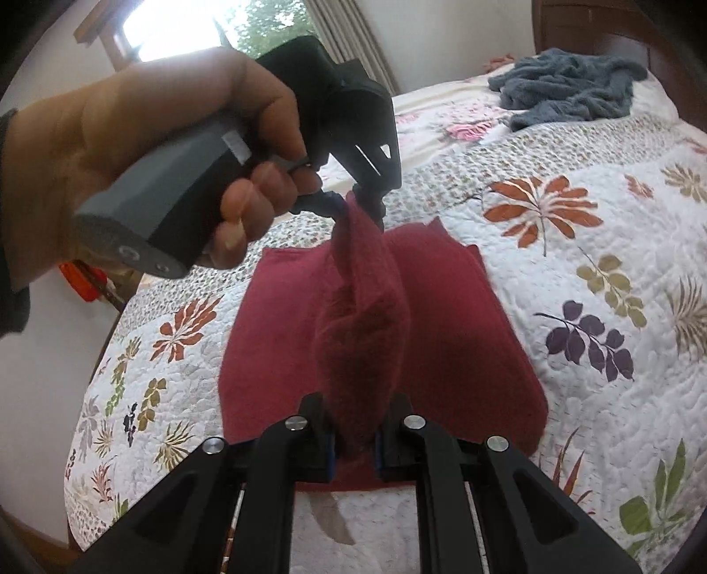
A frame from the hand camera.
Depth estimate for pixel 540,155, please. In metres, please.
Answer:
Depth: 0.337 metres.
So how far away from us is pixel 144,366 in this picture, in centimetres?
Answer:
Depth: 40.1 centimetres.
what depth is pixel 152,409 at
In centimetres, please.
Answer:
Around 30.8 centimetres.
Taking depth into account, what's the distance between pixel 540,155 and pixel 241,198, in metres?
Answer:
roughly 0.481 metres
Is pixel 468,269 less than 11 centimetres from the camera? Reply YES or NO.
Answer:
NO.
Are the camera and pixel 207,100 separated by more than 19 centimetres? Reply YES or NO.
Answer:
NO.
